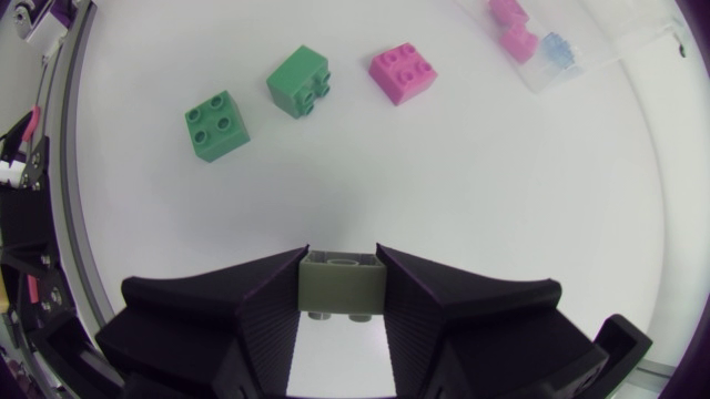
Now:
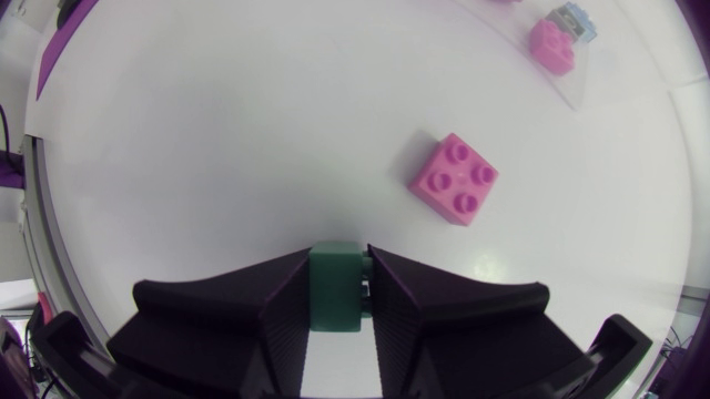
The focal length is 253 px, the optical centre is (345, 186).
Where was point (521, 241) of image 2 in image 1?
[457, 148]
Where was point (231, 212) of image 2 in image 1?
[243, 55]
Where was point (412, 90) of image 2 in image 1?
[393, 26]
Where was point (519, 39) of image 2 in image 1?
[494, 31]
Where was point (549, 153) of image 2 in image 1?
[496, 102]
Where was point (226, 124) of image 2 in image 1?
[265, 11]
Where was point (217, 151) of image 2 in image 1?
[252, 23]
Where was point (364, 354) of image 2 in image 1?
[291, 187]
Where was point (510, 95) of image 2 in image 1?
[470, 55]
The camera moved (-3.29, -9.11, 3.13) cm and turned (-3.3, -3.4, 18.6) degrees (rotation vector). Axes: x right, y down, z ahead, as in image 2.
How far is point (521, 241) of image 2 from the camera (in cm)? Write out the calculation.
Same point in image 1: (457, 148)
Lens distortion: too large to triangulate
Depth by eye ≈ 12.0 cm
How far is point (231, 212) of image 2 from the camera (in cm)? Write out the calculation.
Same point in image 1: (243, 55)
Lens distortion: too large to triangulate
Depth by eye ≈ 12.5 cm
